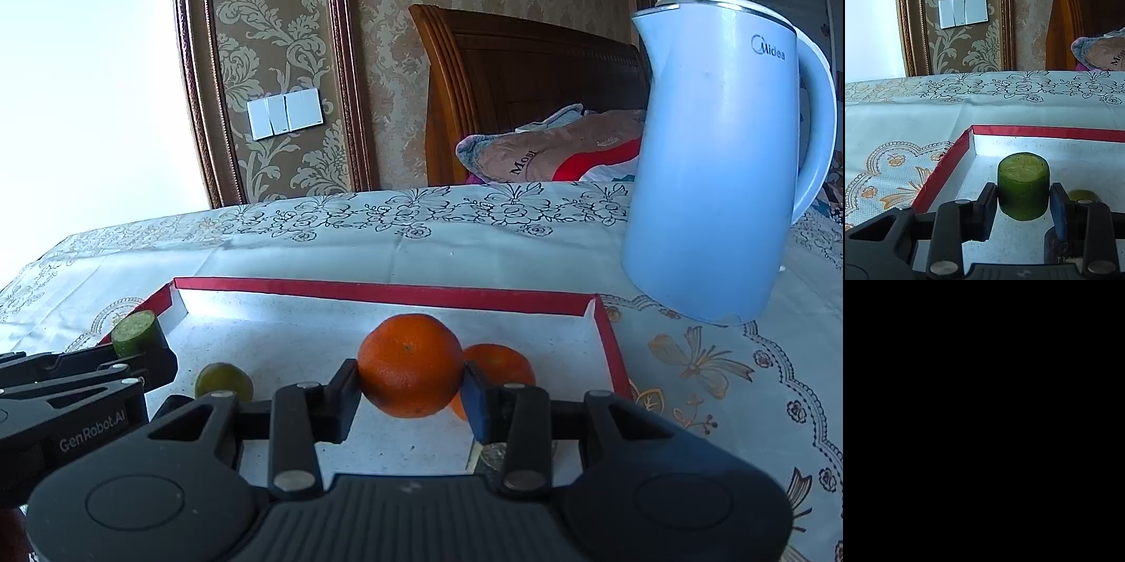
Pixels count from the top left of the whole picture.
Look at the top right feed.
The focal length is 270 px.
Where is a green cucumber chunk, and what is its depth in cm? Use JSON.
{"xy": [1023, 191], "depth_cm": 14.1}
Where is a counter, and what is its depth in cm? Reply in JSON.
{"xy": [846, 137], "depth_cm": 30.5}
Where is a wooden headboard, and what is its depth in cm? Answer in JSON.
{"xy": [1108, 4], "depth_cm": 121.0}
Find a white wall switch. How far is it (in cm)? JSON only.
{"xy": [962, 11], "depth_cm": 76.9}
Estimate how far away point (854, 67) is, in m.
0.647
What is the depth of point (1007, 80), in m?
0.465
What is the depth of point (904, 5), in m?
0.630
